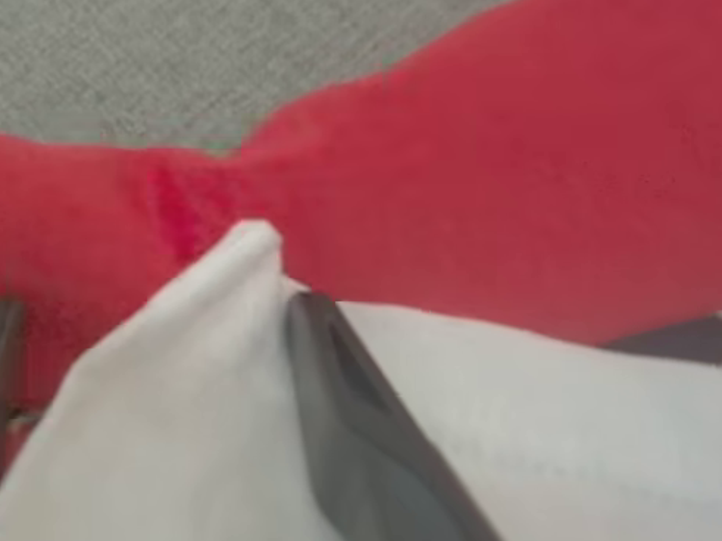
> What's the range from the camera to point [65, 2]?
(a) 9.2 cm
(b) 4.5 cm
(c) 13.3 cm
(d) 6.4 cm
(c)
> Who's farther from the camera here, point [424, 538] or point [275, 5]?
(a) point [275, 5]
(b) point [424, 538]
(a)
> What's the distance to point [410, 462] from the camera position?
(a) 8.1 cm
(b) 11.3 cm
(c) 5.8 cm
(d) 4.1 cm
(a)
